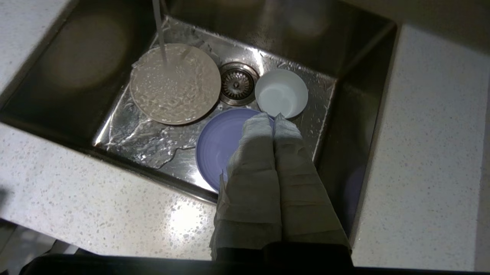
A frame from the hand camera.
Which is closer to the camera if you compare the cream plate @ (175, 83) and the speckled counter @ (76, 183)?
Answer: Between the cream plate @ (175, 83) and the speckled counter @ (76, 183), the one that comes first in depth is the speckled counter.
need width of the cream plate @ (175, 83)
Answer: The width across the cream plate @ (175, 83) works out to 19.9 centimeters.
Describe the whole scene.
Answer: A gripper with two pale fingers reaches down into a stainless steel sink set in a speckled white counter. In the sink are a cream plate with water running onto it, a lavender plate and a small pale bowl. The sink's metal bottom is wet and has a round drain.
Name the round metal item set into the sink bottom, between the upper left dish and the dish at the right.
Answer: It is the sink's drain.
